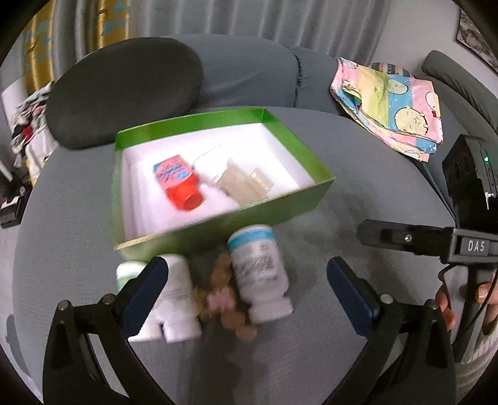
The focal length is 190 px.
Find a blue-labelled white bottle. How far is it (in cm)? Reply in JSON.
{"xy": [259, 273], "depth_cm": 14.7}
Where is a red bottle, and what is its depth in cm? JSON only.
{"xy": [178, 184], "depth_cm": 20.3}
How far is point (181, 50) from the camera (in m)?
0.274
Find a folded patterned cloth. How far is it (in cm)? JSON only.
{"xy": [389, 103], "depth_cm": 51.3}
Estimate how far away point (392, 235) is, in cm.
9.0
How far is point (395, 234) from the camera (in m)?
0.088
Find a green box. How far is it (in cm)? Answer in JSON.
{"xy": [279, 200], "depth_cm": 18.0}
